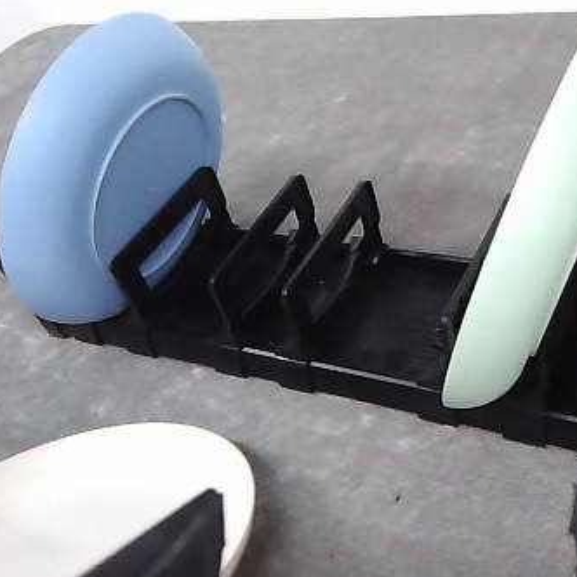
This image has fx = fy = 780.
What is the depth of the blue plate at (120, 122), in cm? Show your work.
True span: about 17.5 cm
Edge pixels: (17, 294), (185, 36)
Span in pixels = sqrt((185 - 17)^2 + (294 - 36)^2) = 308 px
Distance = focal length * true span / span in pixels = 780 * 17.5 / 308 = 44.3 cm
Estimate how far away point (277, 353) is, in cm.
45.5
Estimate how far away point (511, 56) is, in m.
0.680
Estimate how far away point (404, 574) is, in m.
0.369
